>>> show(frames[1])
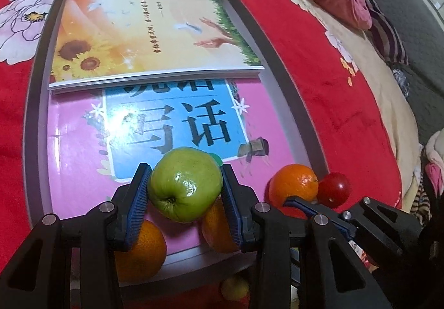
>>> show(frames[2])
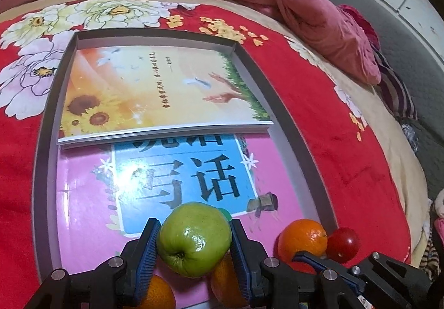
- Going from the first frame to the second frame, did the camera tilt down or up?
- Up
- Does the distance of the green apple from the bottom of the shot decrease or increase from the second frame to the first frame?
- Increase
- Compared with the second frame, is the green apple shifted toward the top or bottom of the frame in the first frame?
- Top
